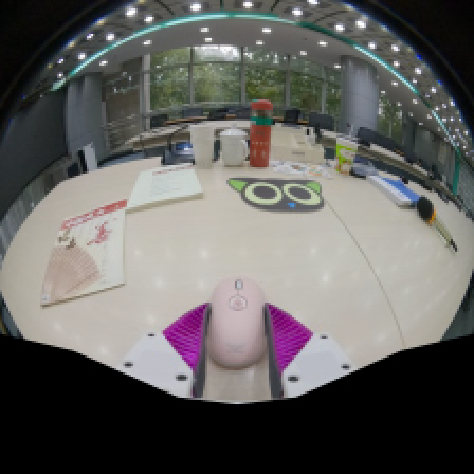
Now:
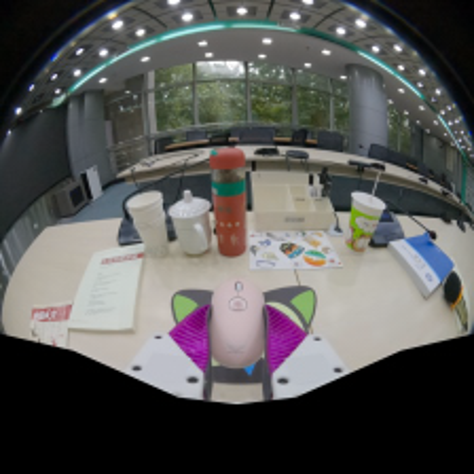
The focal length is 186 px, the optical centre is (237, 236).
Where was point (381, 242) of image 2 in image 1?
[361, 174]
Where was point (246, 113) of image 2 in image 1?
[239, 94]
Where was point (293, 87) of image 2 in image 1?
[286, 72]
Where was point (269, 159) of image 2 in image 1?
hidden
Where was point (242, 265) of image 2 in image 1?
[268, 170]
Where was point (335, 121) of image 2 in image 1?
[327, 106]
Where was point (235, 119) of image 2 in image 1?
[226, 100]
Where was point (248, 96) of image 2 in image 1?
[243, 78]
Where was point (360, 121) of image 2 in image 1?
[350, 107]
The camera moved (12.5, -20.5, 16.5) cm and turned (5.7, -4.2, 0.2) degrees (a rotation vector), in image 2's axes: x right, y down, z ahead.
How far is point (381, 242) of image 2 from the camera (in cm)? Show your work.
Match in image 1: (361, 174)
Lens distortion: too large to triangulate
Depth ≈ 38.7 cm
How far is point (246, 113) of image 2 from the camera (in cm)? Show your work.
Match in image 1: (239, 94)
Lens distortion: too large to triangulate
Depth ≈ 409.9 cm
